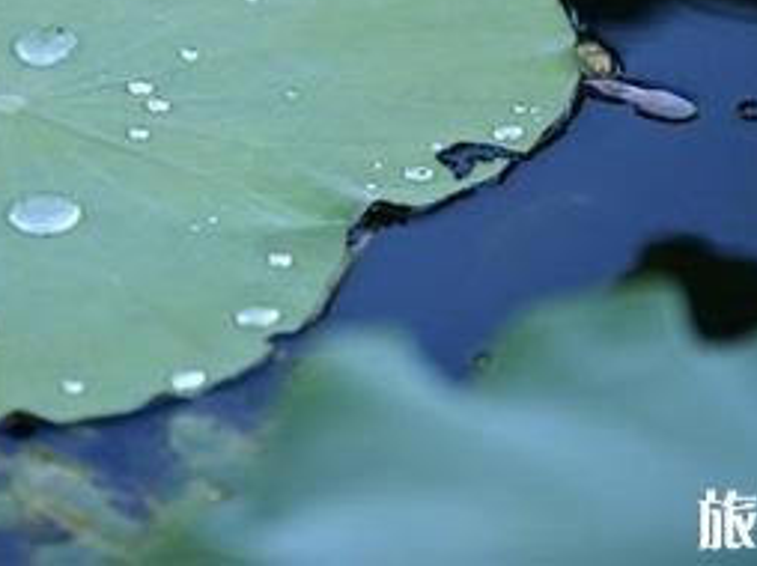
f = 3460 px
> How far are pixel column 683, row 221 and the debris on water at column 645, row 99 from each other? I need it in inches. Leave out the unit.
2.1
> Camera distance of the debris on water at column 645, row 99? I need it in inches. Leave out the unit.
37.3
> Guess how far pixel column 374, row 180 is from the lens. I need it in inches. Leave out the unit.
35.4
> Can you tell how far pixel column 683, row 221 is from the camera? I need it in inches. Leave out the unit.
35.6
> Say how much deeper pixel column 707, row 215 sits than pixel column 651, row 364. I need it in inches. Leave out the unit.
8.2
